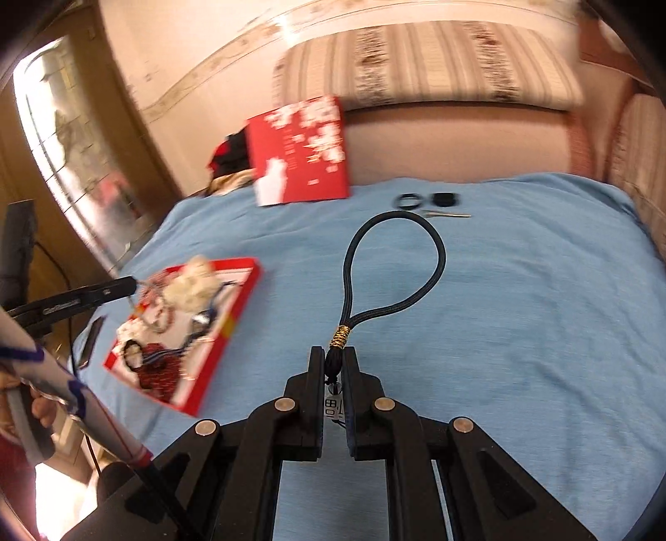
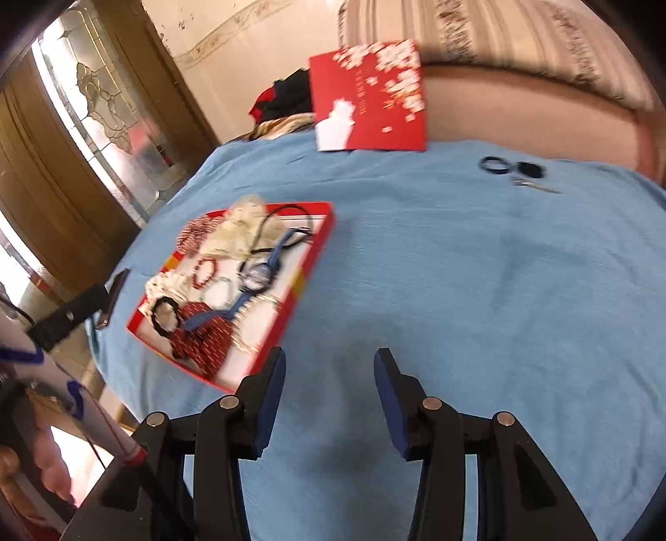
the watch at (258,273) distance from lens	11.6 inches
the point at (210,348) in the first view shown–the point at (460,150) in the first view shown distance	23.2 inches
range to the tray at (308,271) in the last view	11.3 inches
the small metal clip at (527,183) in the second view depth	10.8 inches
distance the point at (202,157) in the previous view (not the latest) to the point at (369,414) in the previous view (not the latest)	53.0 inches
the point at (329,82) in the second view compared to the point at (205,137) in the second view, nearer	the point at (329,82) in the second view
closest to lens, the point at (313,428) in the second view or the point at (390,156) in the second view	the point at (313,428) in the second view
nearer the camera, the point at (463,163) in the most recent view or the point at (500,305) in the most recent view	the point at (500,305) in the most recent view
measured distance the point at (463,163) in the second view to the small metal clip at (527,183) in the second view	4.5 inches
